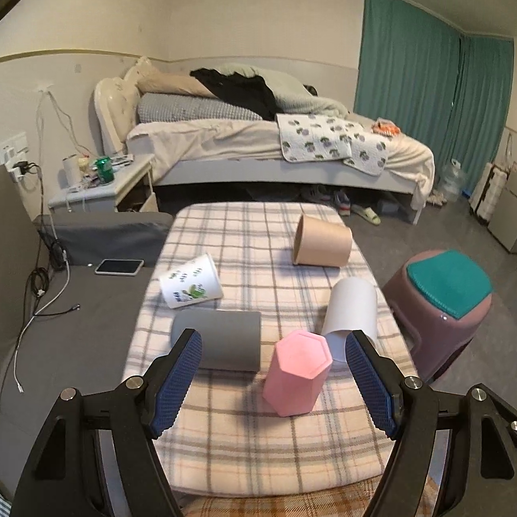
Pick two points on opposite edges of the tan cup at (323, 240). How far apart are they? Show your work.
Real size ≈ 7.9 cm
Opposite edges: (317, 266), (328, 221)
Size in pixels = √((328 − 317)² + (266 − 221)²) = 46 px
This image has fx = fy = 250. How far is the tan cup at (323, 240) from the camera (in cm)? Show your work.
Distance = focal length × real size ÷ size in pixels = 250 × 7.9 ÷ 46 = 42.9 cm
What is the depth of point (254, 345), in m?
0.250
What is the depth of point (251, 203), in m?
0.617
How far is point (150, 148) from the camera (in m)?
1.162
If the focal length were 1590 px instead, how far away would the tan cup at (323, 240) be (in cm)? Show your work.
Distance = focal length × real size ÷ size in pixels = 1590 × 7.9 ÷ 46 = 273.1 cm
